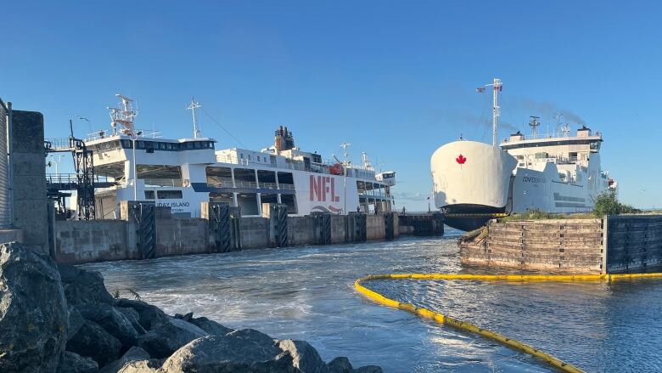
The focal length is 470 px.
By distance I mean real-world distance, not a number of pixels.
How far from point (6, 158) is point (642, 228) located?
2487 cm

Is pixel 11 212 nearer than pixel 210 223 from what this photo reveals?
Yes

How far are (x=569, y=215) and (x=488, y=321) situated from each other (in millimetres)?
16035

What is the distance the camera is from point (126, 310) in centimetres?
771

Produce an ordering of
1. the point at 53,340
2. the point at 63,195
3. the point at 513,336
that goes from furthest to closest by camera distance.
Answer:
the point at 63,195, the point at 513,336, the point at 53,340

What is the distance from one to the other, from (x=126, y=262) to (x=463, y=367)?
92.0 feet

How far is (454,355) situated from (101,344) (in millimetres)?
6858

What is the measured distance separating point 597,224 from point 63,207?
38.0 metres

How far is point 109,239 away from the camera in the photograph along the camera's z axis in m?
32.7

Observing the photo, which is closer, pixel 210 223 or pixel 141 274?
pixel 141 274

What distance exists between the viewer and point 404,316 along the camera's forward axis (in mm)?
13531

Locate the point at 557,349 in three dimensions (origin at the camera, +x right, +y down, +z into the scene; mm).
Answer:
(4865, 3505, 10039)

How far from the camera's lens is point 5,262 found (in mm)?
4504

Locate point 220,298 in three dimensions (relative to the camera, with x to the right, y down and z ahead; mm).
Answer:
(-4083, 4129, 17203)

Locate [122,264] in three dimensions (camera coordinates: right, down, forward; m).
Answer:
(-13.62, 5.11, 30.52)

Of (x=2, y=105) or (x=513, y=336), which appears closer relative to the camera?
(x=2, y=105)

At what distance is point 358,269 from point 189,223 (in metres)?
17.4

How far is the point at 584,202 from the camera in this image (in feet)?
195

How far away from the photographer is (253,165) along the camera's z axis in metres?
49.2

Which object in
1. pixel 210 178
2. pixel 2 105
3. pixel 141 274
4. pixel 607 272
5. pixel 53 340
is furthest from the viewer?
pixel 210 178

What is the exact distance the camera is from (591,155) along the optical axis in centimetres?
5994

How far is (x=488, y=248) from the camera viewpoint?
25156 millimetres

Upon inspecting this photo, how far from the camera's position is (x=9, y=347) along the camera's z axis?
4102 millimetres
